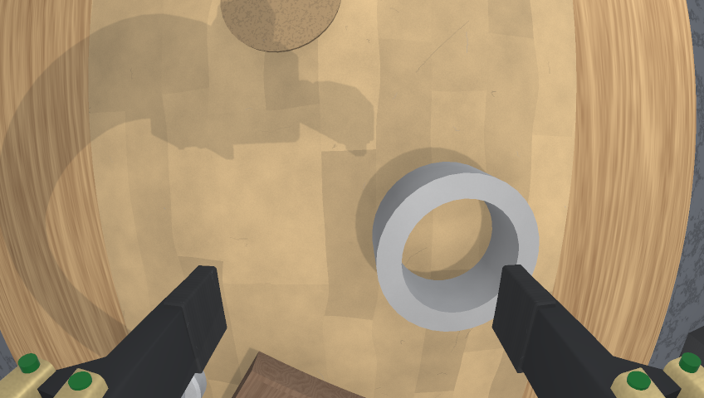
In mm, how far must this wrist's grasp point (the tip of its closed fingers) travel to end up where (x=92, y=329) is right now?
348

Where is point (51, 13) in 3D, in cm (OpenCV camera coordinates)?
(-27.4, -16.9, 21.1)

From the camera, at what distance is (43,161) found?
244 mm

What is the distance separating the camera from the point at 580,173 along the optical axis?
0.25 m

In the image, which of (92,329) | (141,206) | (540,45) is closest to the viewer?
(540,45)

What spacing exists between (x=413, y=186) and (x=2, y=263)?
1.497 ft

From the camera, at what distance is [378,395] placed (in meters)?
0.29

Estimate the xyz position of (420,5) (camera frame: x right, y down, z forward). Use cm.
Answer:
(4.7, -13.3, 21.7)

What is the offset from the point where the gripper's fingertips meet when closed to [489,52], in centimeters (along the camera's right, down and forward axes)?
(9.4, -13.1, 12.9)

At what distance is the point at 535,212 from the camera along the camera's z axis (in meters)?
0.25

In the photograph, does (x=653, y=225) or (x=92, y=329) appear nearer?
(x=653, y=225)

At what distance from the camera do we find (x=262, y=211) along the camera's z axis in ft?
0.82

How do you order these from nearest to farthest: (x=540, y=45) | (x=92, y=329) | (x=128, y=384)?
(x=128, y=384)
(x=540, y=45)
(x=92, y=329)

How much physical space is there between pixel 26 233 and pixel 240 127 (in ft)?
0.91

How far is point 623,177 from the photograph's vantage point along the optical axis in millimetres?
246

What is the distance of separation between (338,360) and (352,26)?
0.26 m

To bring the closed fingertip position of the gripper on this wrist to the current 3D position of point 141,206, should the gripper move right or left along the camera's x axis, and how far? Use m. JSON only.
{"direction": "left", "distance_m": 0.170}

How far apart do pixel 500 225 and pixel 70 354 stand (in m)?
0.46

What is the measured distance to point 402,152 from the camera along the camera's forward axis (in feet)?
0.79

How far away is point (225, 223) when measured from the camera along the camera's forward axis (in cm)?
25.3

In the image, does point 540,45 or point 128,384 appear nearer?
point 128,384

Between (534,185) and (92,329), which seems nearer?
(534,185)

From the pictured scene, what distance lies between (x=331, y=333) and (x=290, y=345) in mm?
38

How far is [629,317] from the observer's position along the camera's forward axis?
0.920 feet

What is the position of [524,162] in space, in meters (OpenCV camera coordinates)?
(0.127, -0.027, 0.242)

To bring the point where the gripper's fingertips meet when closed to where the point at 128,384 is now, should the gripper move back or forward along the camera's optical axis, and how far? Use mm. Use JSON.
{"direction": "back", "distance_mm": 46}

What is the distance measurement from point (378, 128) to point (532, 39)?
13.5 centimetres
